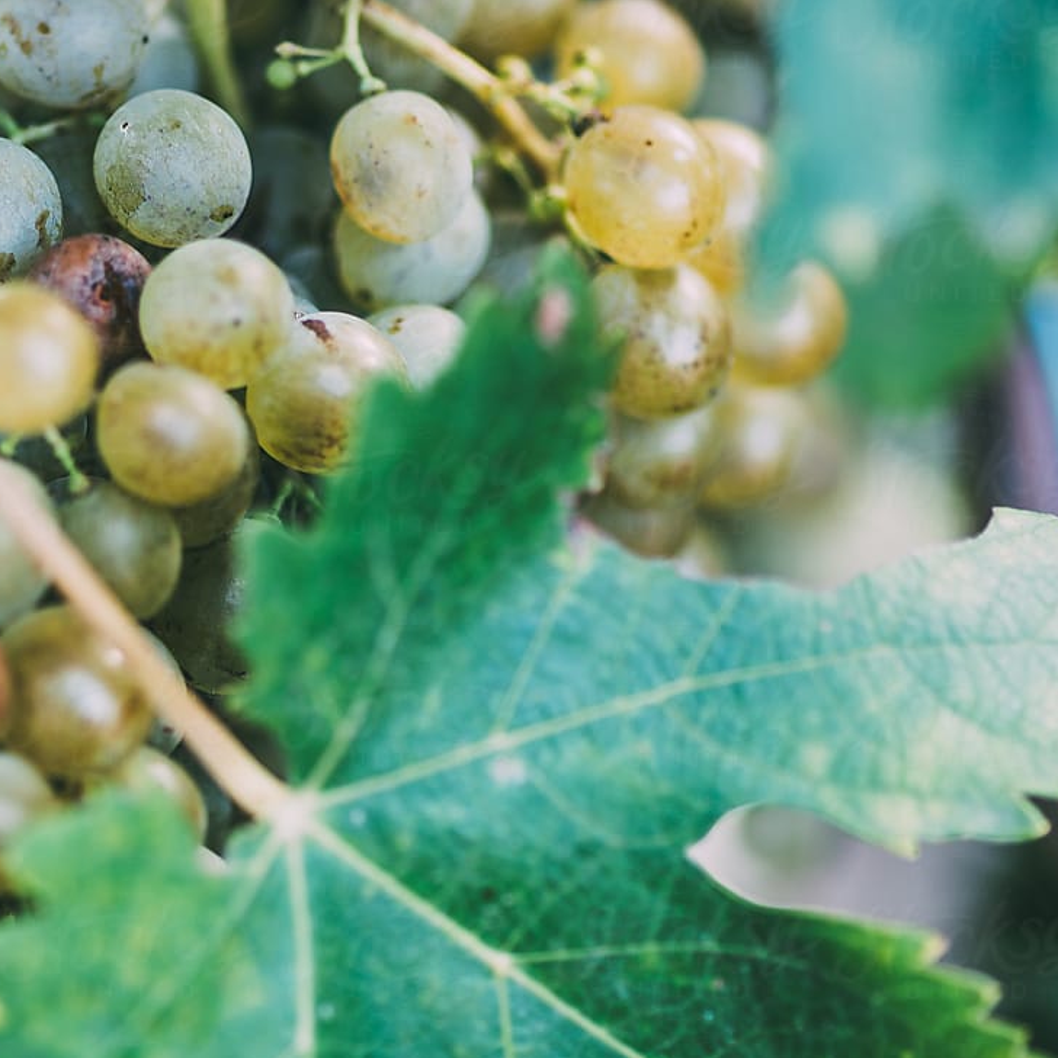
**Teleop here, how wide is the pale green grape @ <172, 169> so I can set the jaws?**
1.5 centimetres.

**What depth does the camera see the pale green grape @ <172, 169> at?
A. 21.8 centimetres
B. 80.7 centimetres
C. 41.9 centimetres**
A. 21.8 centimetres

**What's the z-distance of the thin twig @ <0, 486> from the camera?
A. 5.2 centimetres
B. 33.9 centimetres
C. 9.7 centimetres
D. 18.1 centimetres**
D. 18.1 centimetres

